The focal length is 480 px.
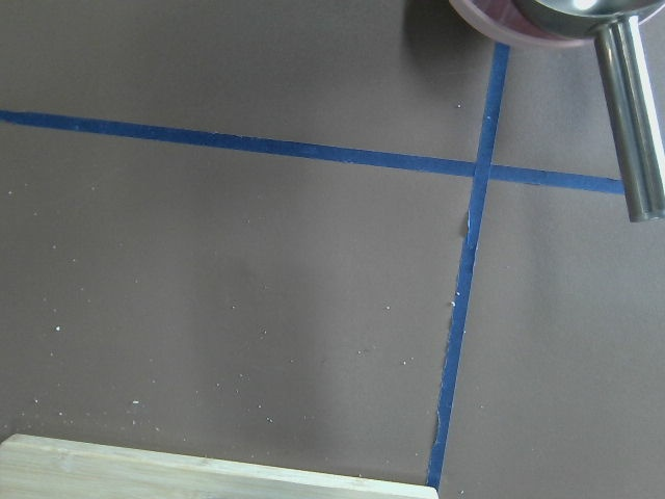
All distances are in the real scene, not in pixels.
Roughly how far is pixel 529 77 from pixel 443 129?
6.6 cm

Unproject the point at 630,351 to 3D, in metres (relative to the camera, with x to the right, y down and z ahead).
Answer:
(0.211, 0.074, 0.341)

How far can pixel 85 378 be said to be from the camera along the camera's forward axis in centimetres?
36.5

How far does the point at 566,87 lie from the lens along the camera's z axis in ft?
1.053

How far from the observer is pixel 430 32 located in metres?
0.320

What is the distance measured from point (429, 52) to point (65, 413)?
0.377 m

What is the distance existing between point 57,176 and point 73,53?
8.7 centimetres

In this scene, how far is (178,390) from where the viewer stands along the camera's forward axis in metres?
0.362

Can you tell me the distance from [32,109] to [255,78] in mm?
162

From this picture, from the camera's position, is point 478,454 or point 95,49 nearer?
point 95,49

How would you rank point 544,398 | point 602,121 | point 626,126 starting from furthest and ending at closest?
point 544,398 → point 602,121 → point 626,126

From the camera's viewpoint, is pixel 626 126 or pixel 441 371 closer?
pixel 626 126

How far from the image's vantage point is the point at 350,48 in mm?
324

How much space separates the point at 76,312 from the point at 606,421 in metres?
0.398

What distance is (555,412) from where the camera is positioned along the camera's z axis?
349 millimetres

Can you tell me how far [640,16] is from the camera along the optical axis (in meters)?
0.224

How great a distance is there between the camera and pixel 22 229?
352 mm

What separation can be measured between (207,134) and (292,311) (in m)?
0.139

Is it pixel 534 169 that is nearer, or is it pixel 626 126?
pixel 626 126

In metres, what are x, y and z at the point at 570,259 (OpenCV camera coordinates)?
(0.165, 0.008, 0.335)

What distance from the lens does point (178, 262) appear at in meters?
0.350

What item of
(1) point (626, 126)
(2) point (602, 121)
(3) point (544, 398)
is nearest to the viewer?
(1) point (626, 126)

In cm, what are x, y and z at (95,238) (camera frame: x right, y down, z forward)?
(-17.4, -0.7, 35.1)
